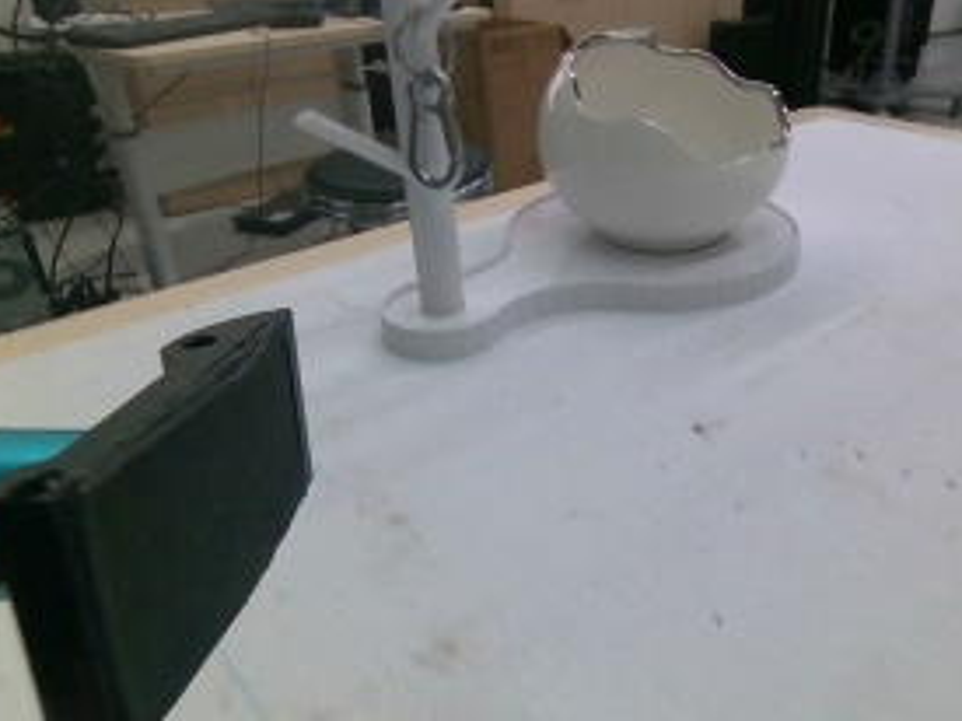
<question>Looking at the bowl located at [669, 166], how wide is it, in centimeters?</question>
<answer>12.6 cm</answer>
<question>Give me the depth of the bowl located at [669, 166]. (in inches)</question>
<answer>14.3 in</answer>
